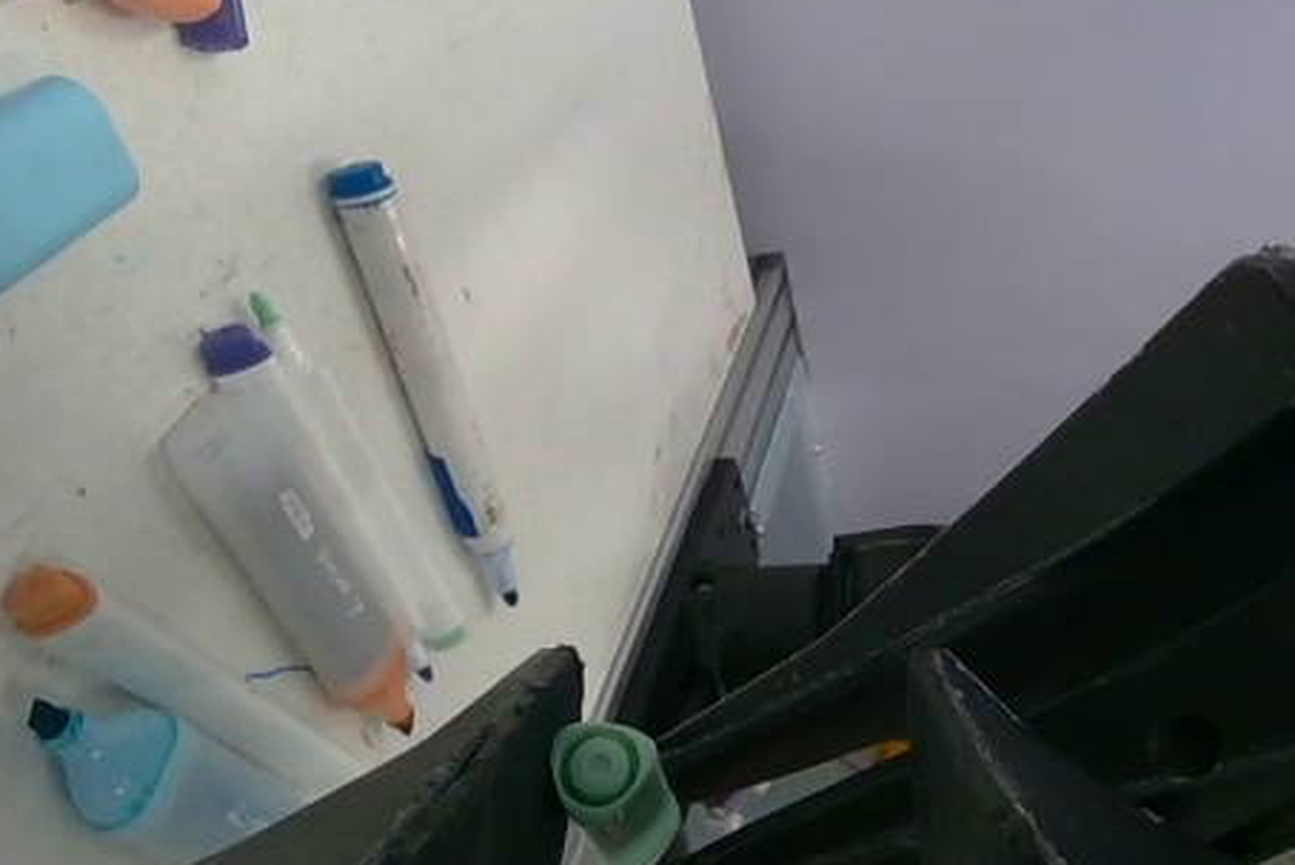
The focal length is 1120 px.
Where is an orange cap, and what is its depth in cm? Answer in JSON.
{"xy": [47, 600], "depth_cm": 18.7}
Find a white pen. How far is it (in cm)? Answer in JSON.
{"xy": [397, 281], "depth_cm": 28.6}
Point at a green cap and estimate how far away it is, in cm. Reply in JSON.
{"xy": [606, 766], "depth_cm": 12.7}
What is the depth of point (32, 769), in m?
0.190
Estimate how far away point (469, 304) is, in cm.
34.4
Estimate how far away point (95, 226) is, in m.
0.191
